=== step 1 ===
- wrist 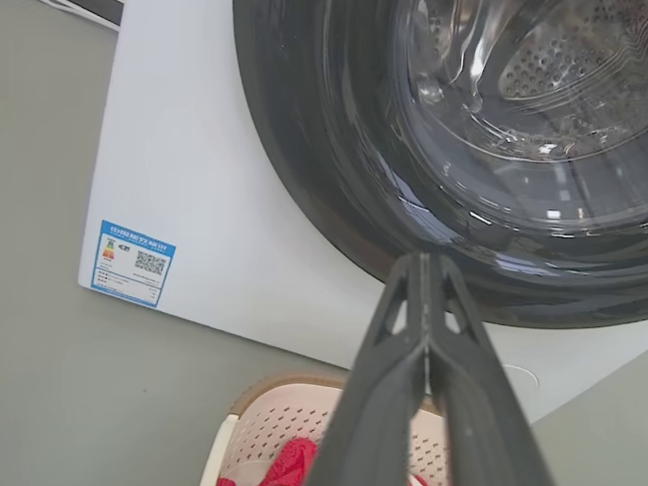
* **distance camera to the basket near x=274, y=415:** 0.442 meters
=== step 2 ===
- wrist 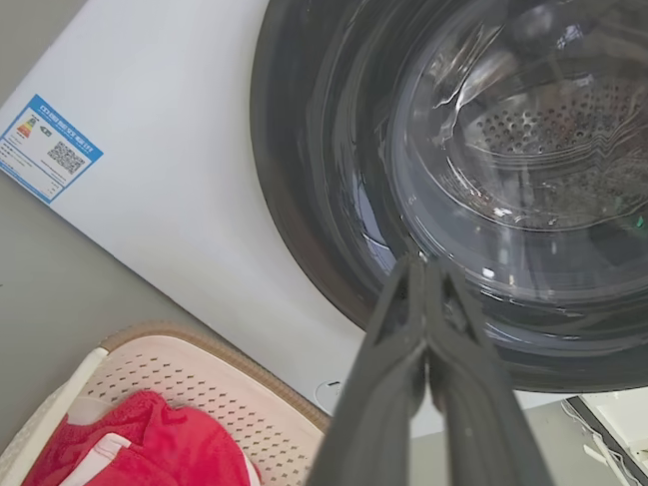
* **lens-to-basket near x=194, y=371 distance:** 0.441 meters
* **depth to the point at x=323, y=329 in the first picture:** 0.518 meters
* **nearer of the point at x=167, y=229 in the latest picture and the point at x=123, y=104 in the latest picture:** The point at x=123, y=104 in the latest picture
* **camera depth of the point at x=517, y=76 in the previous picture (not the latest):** 0.328 meters
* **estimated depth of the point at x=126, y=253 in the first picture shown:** 0.496 meters
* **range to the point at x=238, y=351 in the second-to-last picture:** 0.556 meters
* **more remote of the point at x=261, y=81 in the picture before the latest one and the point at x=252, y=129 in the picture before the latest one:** The point at x=252, y=129 in the picture before the latest one
